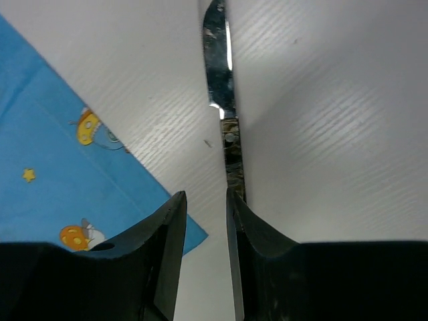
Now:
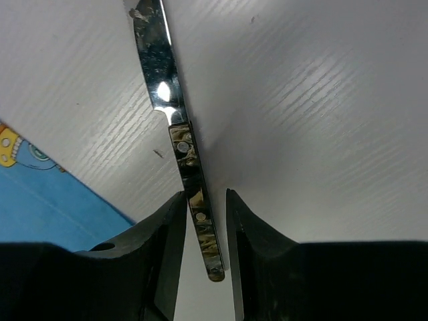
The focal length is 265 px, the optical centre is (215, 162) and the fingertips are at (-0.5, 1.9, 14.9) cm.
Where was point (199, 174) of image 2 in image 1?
[239, 163]
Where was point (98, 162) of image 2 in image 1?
[157, 147]
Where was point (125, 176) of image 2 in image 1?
[177, 160]
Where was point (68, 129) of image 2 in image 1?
[138, 117]
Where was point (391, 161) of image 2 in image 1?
[408, 165]
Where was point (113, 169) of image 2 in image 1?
[168, 154]
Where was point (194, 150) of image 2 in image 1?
[239, 141]
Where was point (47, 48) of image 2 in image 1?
[135, 53]
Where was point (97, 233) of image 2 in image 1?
[145, 210]
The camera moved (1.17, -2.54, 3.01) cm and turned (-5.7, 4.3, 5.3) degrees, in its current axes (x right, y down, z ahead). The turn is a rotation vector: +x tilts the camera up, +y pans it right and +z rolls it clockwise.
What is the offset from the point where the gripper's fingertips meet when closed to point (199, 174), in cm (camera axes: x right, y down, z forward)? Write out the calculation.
In image 1: (239, 163)
Lens distortion: small
Without the rotation = (239, 163) rotated by (5.7, -4.3, -5.3) degrees = (218, 135)
Disparity in y = 135 - 174 = -39 px
Pixels from centre = 135 - 162 = -27 px
Depth = (focal length · move down - pixels from centre · move ahead) / disparity = (265 · (-2.54) - (-27) · 3.01) / (-39) = (-673.1 - (-81.27)) / (-39) = -591.83 / (-39) = 15.2 cm
Right of the camera = (x - centre x) · depth / focal length = (199 - 215) · 15.2 / 265 = -0.9 cm
Down from the camera = (y - centre y) · depth / focal length = (174 - 162) · 15.2 / 265 = 0.7 cm
Offset = (right, down, depth) - fingertips = (-0.9, 0.7, 15.2) - (-0.5, 1.9, 14.9) = (-0.4, -1.2, 0.3) cm
Would closing now pinch that exact spot? maybe
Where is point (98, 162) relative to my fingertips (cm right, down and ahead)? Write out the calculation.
In image 1: (157, 147)
Lens distortion: small
Without the rotation = (157, 147) rotated by (5.7, -4.3, -5.3) degrees = (133, 126)
Disparity in y = 126 - 162 = -36 px
Pixels from centre = 126 - 162 = -36 px
Depth = (focal length · move down - pixels from centre · move ahead) / disparity = (265 · (-2.54) - (-36) · 3.01) / (-36) = (-673.1 - (-108.36)) / (-36) = -564.74 / (-36) = 15.7 cm
Right of the camera = (x - centre x) · depth / focal length = (98 - 215) · 15.7 / 265 = -6.9 cm
Down from the camera = (y - centre y) · depth / focal length = (162 - 162) · 15.7 / 265 = 0.0 cm
Offset = (right, down, depth) - fingertips = (-6.9, 0.0, 15.7) - (-0.5, 1.9, 14.9) = (-6.4, -1.9, 0.8) cm
Would closing now pinch that exact spot? no
